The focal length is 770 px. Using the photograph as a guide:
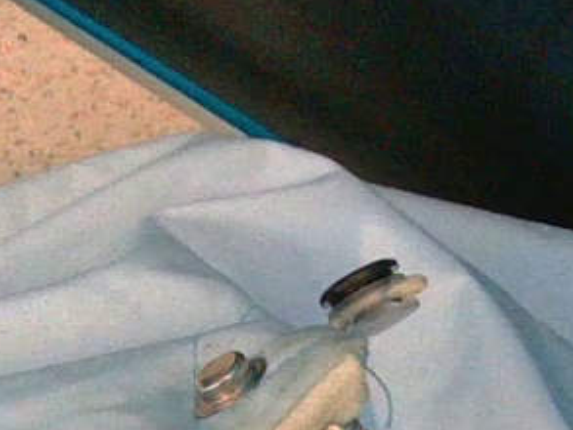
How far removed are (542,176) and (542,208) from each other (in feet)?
0.050

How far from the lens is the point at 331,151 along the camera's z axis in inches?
11.95

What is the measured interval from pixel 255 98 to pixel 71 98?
0.226 feet

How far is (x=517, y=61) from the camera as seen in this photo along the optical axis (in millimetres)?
223

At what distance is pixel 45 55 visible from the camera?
0.310 metres

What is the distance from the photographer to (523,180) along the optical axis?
10.07 inches

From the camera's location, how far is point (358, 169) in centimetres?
30.2

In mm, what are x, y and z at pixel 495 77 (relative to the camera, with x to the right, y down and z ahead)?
(64, -42, 232)

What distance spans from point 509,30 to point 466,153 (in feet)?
0.181

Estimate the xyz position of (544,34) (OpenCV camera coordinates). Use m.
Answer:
(0.072, -0.050, 0.211)

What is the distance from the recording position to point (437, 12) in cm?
22.8

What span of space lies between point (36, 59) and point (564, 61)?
19.9 centimetres

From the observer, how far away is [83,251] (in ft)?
0.793

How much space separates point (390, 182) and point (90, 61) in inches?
4.95

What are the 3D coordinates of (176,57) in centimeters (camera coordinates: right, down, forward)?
(-4.3, -6.2, 31.5)

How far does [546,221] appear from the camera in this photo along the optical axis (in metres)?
0.264

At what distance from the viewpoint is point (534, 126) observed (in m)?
0.236
